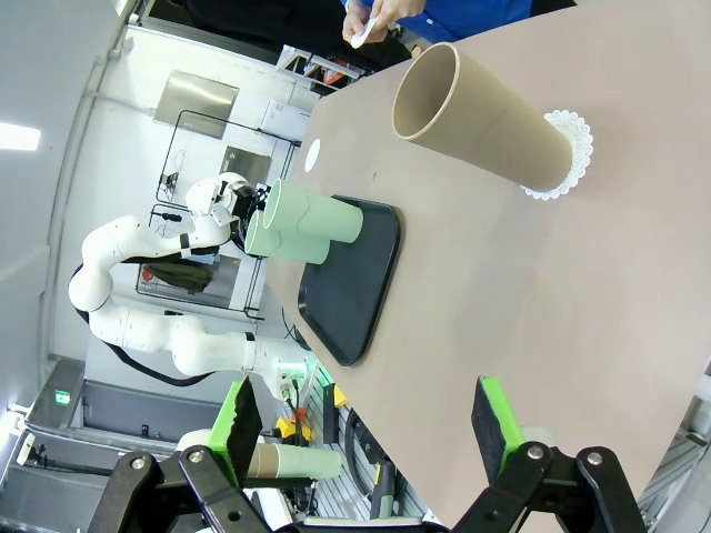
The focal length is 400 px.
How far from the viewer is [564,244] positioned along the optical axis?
0.329 metres

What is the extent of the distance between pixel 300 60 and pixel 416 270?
3541 mm

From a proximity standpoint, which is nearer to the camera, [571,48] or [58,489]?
[571,48]

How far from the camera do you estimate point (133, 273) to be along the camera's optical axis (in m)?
3.910

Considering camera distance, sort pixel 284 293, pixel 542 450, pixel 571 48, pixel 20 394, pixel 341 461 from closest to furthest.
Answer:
pixel 542 450, pixel 571 48, pixel 341 461, pixel 284 293, pixel 20 394

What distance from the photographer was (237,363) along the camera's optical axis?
106.6 centimetres

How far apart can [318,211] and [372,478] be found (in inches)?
21.09

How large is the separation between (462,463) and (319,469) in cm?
56.8

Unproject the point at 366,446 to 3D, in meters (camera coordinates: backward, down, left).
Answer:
(-0.785, 0.351, -0.010)

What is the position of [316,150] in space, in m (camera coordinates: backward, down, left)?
(-1.059, -0.344, 0.123)

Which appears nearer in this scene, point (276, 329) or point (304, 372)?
point (304, 372)

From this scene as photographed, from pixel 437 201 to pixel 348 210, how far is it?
209 mm

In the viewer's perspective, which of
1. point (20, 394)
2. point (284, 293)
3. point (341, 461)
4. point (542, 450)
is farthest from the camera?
point (20, 394)

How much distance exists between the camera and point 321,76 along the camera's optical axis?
3389mm

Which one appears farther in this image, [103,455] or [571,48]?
[103,455]

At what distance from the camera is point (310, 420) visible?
1.075 metres

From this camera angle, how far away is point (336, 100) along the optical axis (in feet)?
3.290

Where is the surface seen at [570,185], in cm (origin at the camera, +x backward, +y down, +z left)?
(-33.0, -8.3, -19.2)

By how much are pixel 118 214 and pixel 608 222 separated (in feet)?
14.482

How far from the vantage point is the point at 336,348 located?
0.680 metres

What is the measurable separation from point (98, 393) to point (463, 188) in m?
5.189

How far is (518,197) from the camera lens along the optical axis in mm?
390

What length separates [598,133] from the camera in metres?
0.307
